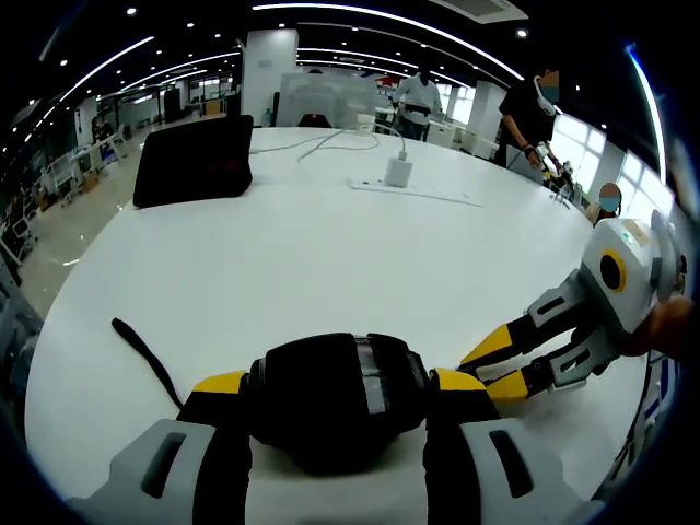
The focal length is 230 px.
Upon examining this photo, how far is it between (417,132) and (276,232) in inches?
118.11

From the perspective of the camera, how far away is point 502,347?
14.1cm

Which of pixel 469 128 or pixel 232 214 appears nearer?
pixel 232 214

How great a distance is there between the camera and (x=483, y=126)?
427.2 centimetres

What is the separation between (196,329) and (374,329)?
0.163 m

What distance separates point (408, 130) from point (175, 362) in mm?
3168

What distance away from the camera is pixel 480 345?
15.6cm

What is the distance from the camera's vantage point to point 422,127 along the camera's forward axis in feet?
8.152

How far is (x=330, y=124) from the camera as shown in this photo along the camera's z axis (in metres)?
0.926

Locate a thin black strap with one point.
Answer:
(133, 339)

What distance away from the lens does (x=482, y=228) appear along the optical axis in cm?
37.2

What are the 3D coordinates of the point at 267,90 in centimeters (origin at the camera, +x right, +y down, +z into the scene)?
(-148.8, -342.1, 331.9)

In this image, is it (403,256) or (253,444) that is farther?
(403,256)

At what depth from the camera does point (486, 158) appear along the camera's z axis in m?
4.281

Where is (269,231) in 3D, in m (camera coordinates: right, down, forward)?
(-0.097, -0.047, 0.286)

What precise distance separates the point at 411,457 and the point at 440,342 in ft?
0.351

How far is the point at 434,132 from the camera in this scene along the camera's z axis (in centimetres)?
313.3

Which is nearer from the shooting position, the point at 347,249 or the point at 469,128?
the point at 347,249
